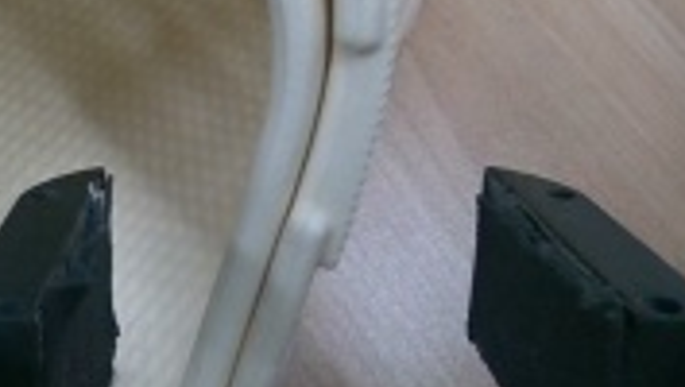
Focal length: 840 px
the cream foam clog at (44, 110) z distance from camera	16.9 centimetres.
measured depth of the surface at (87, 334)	8.2 centimetres.
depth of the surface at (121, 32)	17.1 centimetres.
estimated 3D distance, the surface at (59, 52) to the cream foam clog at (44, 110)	1.3 centimetres.
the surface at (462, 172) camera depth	18.8 centimetres.
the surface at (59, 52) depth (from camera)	16.9 centimetres.
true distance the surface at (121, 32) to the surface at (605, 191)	10.8 centimetres.
